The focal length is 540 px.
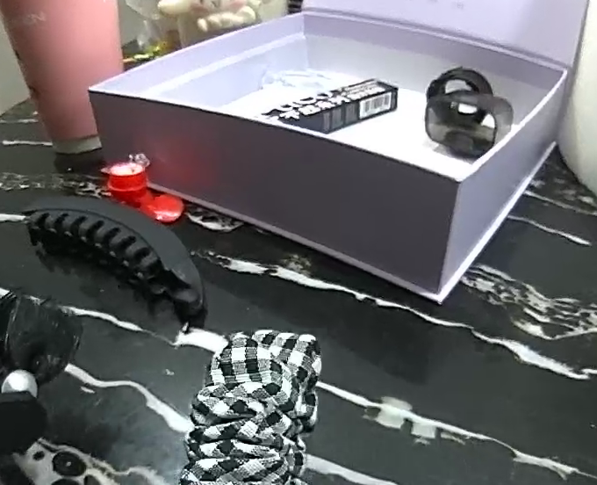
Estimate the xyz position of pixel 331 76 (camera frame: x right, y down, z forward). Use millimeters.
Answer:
(30, -145, 451)

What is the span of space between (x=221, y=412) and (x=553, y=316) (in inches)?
6.70

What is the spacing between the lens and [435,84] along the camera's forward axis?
354 mm

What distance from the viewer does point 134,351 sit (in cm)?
20.4

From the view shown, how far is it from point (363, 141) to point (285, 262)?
130 millimetres

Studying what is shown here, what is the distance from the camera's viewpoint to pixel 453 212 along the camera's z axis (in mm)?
200

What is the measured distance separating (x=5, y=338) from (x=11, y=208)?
7.70 inches

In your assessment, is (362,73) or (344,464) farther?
(362,73)

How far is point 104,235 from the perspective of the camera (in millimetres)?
244

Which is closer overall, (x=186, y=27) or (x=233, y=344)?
(x=233, y=344)

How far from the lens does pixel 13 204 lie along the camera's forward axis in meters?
0.31

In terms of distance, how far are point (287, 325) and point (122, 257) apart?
8.1 centimetres

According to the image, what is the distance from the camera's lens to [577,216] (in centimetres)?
28.9

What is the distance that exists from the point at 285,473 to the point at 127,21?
77.9 centimetres

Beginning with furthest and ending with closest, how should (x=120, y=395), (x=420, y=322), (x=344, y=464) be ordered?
(x=420, y=322)
(x=120, y=395)
(x=344, y=464)

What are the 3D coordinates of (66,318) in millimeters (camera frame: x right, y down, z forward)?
(-75, 22, 164)

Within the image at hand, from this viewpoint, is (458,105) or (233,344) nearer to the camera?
(233,344)

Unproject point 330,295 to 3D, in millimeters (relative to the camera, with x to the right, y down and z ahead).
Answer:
(13, 22, 228)

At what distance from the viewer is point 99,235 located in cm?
24.4

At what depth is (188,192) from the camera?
291 millimetres

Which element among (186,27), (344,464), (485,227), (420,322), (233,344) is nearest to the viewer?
(233,344)

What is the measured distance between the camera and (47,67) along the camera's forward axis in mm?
315

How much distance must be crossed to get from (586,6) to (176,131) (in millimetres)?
293
